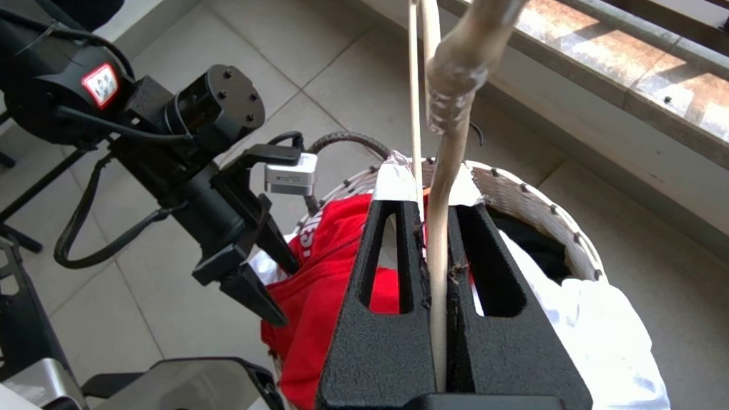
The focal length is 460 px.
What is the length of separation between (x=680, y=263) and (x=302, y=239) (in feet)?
1.943

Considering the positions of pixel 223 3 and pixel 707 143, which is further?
pixel 223 3

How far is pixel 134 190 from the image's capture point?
119.6 cm

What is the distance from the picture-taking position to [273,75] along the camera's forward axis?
118.5 cm

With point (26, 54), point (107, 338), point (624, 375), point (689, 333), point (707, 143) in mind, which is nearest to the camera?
point (26, 54)

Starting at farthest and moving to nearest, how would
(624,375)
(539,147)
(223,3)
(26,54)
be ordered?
(223,3)
(539,147)
(624,375)
(26,54)

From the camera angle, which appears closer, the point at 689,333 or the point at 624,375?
the point at 624,375

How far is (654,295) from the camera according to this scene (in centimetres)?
69.9

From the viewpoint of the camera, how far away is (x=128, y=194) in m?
1.187

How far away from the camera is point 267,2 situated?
1314 mm

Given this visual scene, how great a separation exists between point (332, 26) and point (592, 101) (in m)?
0.749

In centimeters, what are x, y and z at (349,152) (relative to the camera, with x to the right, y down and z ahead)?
(-3.3, -11.6, 100.9)

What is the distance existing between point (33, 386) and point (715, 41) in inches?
34.66

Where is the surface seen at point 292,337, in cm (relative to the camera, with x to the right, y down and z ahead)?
(-6.8, 12.5, 44.8)

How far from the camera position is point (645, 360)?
364 millimetres

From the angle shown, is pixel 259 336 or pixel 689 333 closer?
pixel 689 333

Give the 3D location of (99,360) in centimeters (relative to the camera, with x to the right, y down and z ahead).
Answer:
(-56.5, 33.1, 102.0)

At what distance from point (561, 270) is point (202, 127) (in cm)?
39.1

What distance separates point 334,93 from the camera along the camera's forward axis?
109.1 centimetres

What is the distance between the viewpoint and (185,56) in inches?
52.96

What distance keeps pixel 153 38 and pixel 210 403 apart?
3.956ft

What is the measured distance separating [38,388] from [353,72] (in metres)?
0.830

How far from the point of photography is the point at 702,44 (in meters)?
0.504
